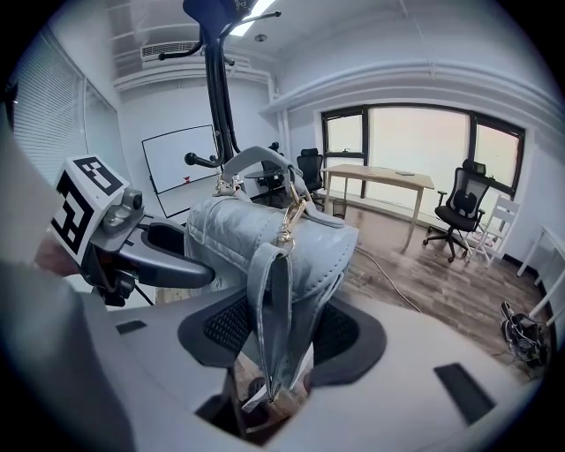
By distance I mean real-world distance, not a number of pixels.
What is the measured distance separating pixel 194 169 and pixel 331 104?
2743mm

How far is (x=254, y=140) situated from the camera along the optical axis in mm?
2624

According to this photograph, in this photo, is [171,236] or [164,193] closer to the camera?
[171,236]

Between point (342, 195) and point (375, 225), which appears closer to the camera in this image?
point (375, 225)

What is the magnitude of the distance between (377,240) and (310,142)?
226.7 cm

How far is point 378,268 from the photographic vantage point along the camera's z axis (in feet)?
3.772

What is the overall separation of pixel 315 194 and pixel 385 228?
1399 millimetres

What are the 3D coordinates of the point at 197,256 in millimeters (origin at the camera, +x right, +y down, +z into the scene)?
(-87, 34, 119)

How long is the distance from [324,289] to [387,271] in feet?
4.993

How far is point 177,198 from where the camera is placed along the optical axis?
1988 millimetres

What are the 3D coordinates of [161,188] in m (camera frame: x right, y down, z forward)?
(-2.037, -0.577, 1.739)

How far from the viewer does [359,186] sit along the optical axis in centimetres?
241.5

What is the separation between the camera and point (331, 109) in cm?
205.4

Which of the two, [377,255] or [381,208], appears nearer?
[377,255]

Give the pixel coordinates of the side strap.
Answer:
(269, 310)

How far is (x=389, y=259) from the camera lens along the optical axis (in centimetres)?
121.1

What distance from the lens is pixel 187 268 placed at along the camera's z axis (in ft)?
0.337

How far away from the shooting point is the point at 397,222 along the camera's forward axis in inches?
68.95
